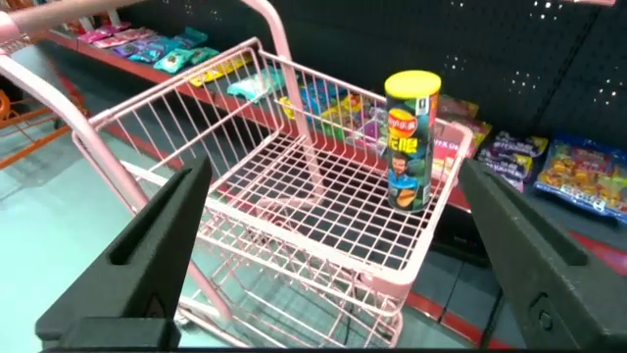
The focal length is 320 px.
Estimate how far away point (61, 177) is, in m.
1.54
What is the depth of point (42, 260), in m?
1.24
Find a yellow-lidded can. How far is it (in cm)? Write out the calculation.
Location: (412, 86)
Edge pixels: (388, 141), (432, 141)
Size in the image = 432 - 388 = 44 px
Physical size ≈ 5.8 cm
Distance from the camera = focal length × physical size / size in the image = 320 × 5.8 / 44 = 42.2 cm
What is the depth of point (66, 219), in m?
1.37
